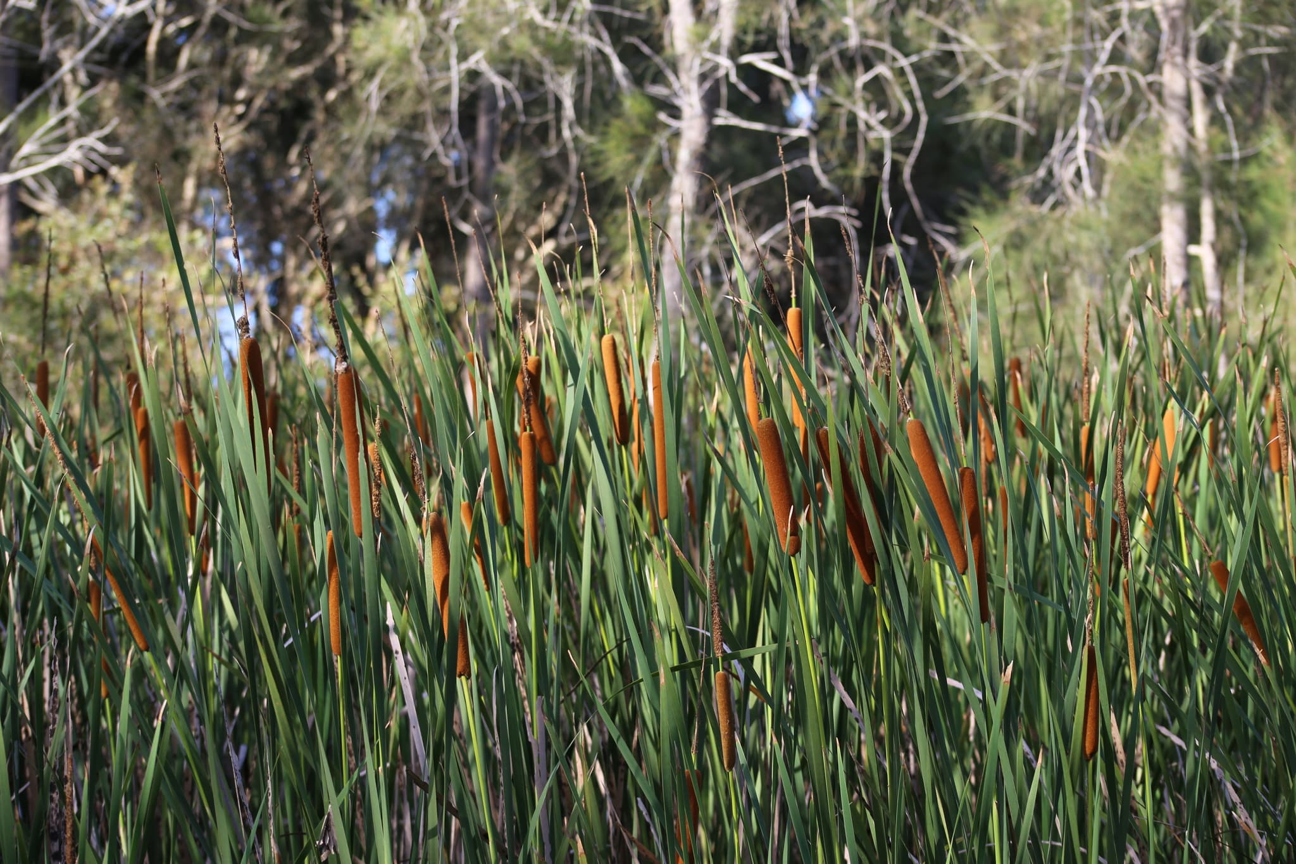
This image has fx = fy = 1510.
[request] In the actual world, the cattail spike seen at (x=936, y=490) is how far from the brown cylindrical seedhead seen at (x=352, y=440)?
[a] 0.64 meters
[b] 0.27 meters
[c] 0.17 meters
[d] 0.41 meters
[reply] [a]
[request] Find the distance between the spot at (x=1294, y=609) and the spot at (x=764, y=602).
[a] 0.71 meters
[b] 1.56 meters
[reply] [a]
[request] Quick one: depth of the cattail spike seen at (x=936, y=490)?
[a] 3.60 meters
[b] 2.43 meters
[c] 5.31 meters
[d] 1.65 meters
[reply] [d]
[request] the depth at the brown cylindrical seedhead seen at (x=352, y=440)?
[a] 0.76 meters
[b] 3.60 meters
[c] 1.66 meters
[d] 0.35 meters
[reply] [c]
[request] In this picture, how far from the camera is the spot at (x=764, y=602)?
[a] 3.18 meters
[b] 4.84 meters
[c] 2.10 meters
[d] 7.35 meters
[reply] [c]
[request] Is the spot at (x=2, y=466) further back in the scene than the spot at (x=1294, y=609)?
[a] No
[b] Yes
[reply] [b]
